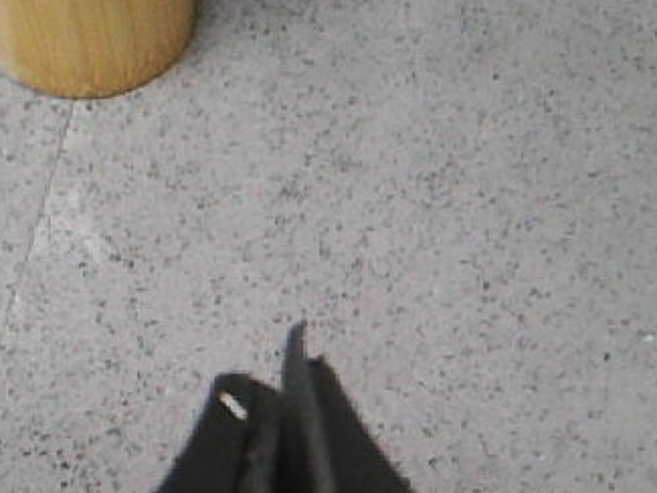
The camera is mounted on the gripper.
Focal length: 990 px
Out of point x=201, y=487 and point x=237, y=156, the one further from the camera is point x=237, y=156.
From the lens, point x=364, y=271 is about 328 mm away.
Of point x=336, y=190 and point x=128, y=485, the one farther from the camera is point x=336, y=190.
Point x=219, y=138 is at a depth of 354 mm.
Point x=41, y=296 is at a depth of 318 mm.
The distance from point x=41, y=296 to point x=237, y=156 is 83 mm.
